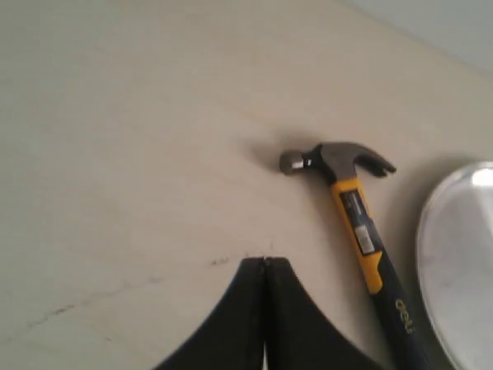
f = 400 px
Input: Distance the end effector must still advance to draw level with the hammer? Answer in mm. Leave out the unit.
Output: 250
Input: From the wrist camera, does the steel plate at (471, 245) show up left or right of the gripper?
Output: right
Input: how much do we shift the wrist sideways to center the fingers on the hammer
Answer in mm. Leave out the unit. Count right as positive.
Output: +65
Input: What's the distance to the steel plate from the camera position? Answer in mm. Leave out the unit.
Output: 413
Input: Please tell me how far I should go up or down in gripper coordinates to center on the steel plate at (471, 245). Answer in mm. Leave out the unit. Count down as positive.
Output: +135
